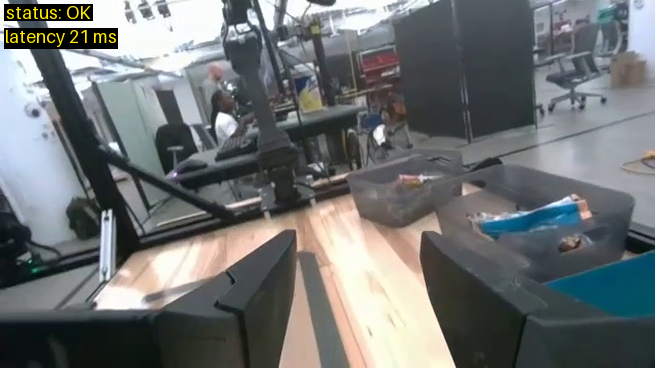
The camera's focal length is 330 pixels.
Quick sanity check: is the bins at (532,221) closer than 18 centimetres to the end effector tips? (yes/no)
No.
